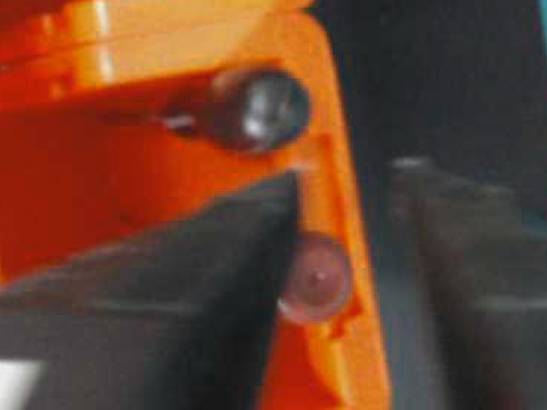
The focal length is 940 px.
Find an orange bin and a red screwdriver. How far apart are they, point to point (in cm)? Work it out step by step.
Orange bin: at (85, 31), depth: about 21.5 cm
Red screwdriver: at (314, 283), depth: about 19.7 cm
Offset in the image plane: about 7.7 cm
Depth offset = 21.5 - 19.7 = 1.8 cm
Total distance = sqrt(offset in the image plane^2 + depth offset^2) = sqrt(7.7^2 + 1.8^2) = 7.9 cm
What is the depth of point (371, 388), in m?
0.23
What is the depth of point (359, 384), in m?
0.23
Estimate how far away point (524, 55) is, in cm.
36.3
